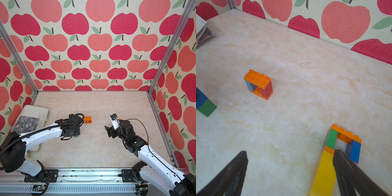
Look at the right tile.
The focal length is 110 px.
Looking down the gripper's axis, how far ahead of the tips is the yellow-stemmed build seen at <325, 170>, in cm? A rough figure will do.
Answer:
6 centimeters
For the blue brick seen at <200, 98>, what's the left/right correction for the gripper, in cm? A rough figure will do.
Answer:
left 20 centimeters
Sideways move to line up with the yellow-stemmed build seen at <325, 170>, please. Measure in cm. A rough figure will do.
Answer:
right 7 centimeters
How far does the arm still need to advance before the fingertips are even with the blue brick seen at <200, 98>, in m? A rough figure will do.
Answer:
0.15 meters
